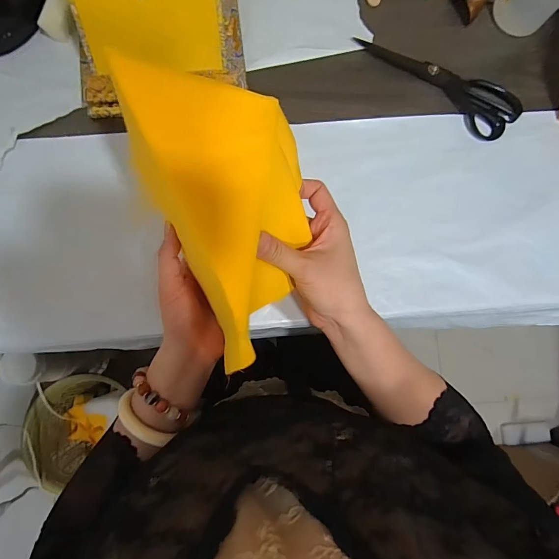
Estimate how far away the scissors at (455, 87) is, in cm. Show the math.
Edges: (357, 38), (488, 140)
Physical span parallel to the image plane ≈ 22.7 cm
Span in the image = √((488 − 357)² + (140 − 38)²) = 166 px
Focal length ≈ 350 px
Distance from the camera = focal length × physical span ÷ span in the image = 350 × 22.7 ÷ 166 = 47.9 cm
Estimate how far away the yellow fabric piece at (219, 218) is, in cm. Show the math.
Edges: (109, 51), (250, 365)
Physical span parallel to the image plane ≈ 25.1 cm
Span in the image = √((250 − 109)² + (365 − 51)²) = 344 px
Distance from the camera = focal length × physical span ÷ span in the image = 350 × 25.1 ÷ 344 = 25.5 cm
